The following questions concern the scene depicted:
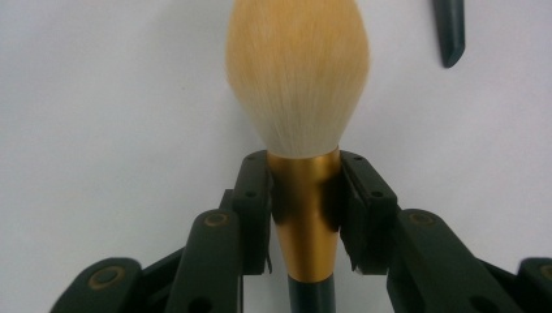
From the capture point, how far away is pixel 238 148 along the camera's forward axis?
12.6 cm

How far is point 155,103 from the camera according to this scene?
122 mm

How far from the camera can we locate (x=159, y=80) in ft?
0.399

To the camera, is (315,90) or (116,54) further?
(116,54)

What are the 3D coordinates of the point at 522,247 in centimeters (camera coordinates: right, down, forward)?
(12.7, 4.7, 14.5)

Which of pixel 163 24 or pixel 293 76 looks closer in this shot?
pixel 293 76

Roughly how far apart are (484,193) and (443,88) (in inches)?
2.27

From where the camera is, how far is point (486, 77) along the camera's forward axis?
0.141m

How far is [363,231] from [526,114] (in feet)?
0.456

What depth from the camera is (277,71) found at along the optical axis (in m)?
0.063

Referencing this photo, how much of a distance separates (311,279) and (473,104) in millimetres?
122

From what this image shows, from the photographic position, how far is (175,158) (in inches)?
4.84

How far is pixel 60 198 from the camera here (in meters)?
0.117

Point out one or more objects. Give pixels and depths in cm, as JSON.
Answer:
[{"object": "big brush", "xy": [303, 162], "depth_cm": 7.2}]

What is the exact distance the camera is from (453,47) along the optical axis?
0.132 m

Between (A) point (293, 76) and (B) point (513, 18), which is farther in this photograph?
(B) point (513, 18)

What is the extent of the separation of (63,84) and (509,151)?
0.212m

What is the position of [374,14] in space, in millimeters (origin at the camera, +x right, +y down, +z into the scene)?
(46, -67, 133)
